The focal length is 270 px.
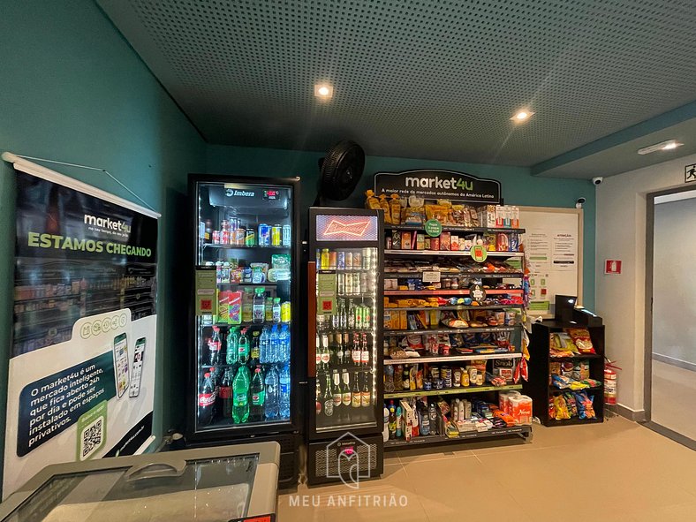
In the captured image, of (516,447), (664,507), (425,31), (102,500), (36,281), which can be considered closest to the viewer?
(102,500)

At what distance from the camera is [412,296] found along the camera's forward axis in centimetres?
268

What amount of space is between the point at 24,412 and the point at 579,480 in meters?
3.34

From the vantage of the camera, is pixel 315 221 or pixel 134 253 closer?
pixel 134 253

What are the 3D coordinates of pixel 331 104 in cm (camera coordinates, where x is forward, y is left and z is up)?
(200, 12, 116)

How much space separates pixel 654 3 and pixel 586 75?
1.57ft

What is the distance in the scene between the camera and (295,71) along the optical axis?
5.41 ft

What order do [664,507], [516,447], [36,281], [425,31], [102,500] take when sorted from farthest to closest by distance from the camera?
[516,447], [664,507], [425,31], [36,281], [102,500]

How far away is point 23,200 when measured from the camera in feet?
2.83

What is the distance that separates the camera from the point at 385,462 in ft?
7.67

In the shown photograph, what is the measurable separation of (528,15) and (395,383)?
2.65m

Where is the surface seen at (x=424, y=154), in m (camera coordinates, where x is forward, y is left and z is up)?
(2.89, -0.82, 1.15)

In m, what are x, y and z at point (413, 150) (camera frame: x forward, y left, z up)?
(2.81, -0.69, 1.15)

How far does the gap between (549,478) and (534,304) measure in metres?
1.74

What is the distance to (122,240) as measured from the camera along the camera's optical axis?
4.34 feet

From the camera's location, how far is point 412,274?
254 centimetres

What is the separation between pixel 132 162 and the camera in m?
1.51

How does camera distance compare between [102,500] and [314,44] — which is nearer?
[102,500]

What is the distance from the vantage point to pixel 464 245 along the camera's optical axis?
104 inches

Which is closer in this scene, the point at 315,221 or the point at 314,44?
the point at 314,44

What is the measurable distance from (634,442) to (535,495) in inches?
59.0

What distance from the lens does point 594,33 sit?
1.36m

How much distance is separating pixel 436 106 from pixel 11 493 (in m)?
2.81
